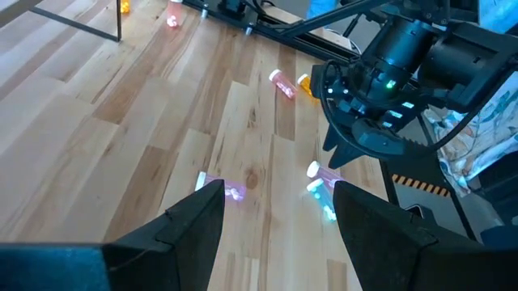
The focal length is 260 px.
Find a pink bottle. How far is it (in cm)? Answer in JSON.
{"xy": [278, 78], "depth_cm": 52.1}
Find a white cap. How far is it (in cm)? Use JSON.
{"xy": [313, 166], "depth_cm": 42.0}
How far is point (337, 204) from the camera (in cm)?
10.5
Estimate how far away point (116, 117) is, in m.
0.361
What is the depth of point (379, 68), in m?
0.319
